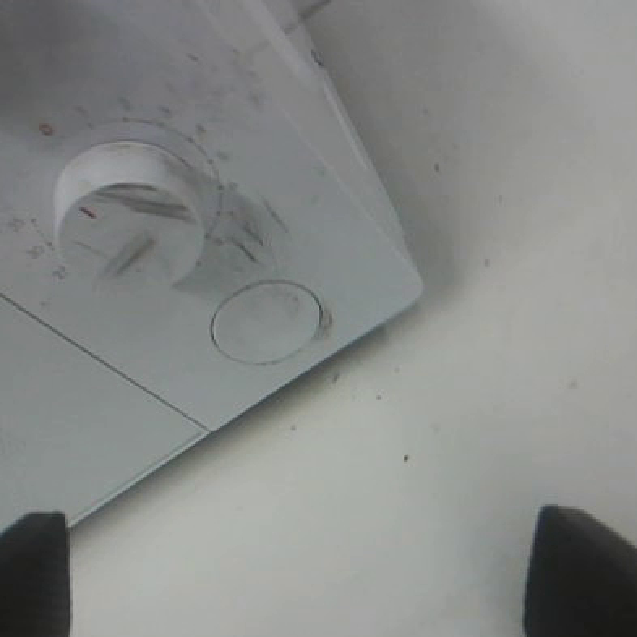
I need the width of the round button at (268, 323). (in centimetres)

3.5 cm wide.

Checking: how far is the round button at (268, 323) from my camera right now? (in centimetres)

Roughly 25.4 cm from the viewpoint.

